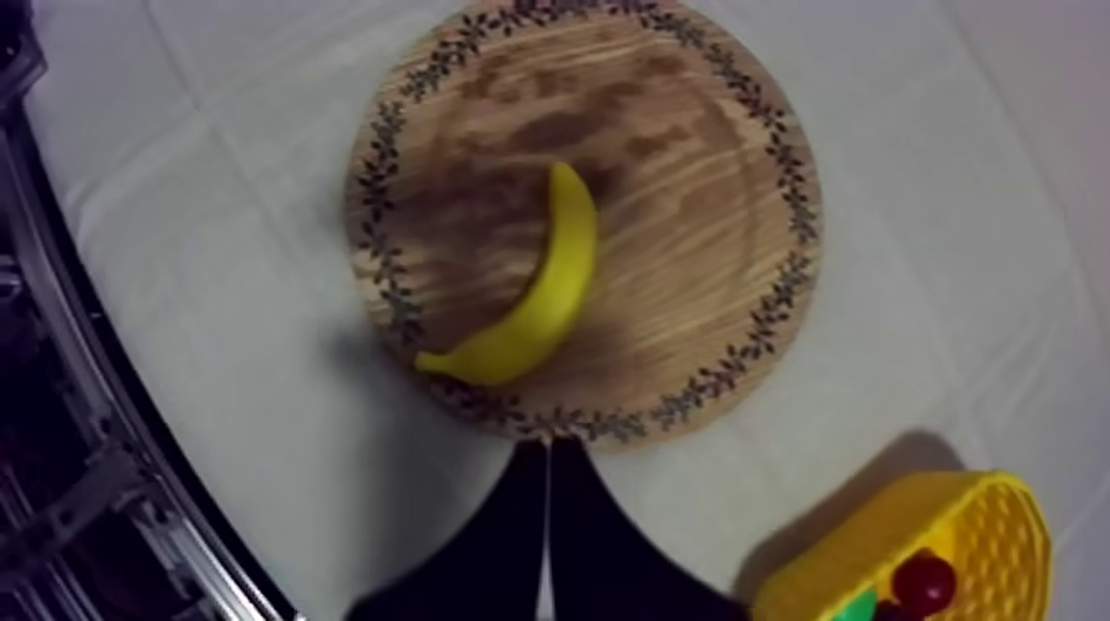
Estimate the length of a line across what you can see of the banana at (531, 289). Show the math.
Physical size ~ 12.4 cm
Edge pixels: (466, 381), (593, 204)
Size in pixels = sqrt((593 - 466)**2 + (381 - 204)**2) = 218 px
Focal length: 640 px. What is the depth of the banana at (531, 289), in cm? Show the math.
Distance = focal length * physical size / size in pixels = 640 * 12.4 / 218 = 36.4 cm
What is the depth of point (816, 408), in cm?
41.2
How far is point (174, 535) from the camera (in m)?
0.352
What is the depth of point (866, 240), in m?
0.422
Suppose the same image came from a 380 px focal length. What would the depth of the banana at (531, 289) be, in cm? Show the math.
Distance = focal length * physical size / size in pixels = 380 * 12.4 / 218 = 21.6 cm
